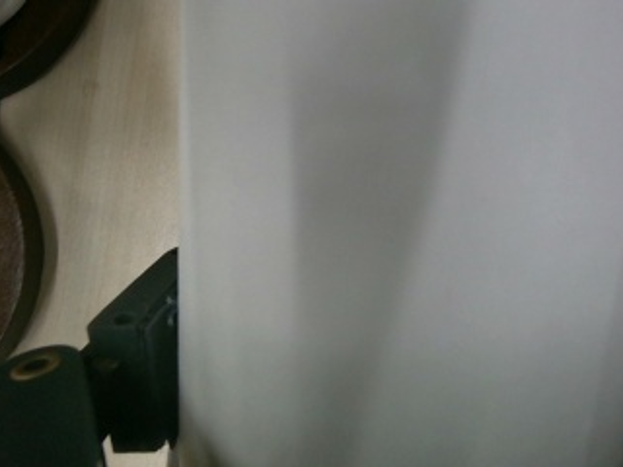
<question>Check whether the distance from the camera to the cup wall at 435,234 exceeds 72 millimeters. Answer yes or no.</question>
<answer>No.</answer>
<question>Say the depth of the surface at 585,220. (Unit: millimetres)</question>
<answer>The picture puts the surface at 585,220 at a depth of 48 millimeters.</answer>
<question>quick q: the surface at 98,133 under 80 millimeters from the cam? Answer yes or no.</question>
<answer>No.</answer>
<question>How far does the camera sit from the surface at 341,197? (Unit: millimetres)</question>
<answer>The z-distance from the camera to the surface at 341,197 is 49 millimeters.</answer>
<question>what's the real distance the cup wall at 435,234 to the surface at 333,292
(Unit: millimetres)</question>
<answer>The cup wall at 435,234 and the surface at 333,292 sit about 14 millimeters from each other.</answer>
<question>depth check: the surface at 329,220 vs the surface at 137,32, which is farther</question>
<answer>Between the surface at 329,220 and the surface at 137,32, the greater distance from the camera belongs to the surface at 137,32.</answer>
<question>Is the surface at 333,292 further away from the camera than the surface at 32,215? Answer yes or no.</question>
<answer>No.</answer>
